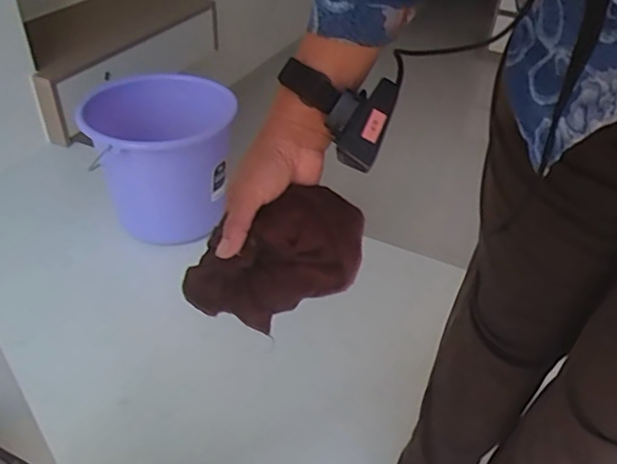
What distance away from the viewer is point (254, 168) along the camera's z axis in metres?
0.44

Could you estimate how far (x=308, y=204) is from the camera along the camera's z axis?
18.18 inches

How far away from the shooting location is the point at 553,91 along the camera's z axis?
437 mm

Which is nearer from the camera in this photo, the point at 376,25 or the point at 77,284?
the point at 376,25

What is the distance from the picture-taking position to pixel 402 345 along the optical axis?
107.6cm

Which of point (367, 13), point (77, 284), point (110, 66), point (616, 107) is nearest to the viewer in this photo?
point (616, 107)

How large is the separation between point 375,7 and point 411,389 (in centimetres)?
83.0

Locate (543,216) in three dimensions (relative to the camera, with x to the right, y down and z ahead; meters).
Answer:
(0.221, -0.015, 0.513)

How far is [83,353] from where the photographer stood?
1208 mm

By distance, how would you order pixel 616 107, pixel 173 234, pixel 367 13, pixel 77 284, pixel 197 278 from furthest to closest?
1. pixel 173 234
2. pixel 77 284
3. pixel 197 278
4. pixel 367 13
5. pixel 616 107

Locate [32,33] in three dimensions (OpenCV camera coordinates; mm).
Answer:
(-995, -713, 1967)

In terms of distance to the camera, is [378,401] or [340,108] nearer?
[340,108]

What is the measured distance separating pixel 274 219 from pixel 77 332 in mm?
929

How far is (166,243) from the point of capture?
140.7cm

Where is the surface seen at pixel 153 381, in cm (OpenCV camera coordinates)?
(-30.5, 29.3, 107.5)

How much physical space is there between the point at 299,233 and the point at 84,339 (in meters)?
0.94

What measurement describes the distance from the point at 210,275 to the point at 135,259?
0.93 meters

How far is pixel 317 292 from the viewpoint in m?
0.51

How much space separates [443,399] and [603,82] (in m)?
0.46

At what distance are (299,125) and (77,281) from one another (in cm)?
98.3

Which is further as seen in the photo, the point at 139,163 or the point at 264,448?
the point at 139,163

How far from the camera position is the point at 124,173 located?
124.2 cm

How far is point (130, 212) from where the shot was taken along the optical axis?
1.31 metres
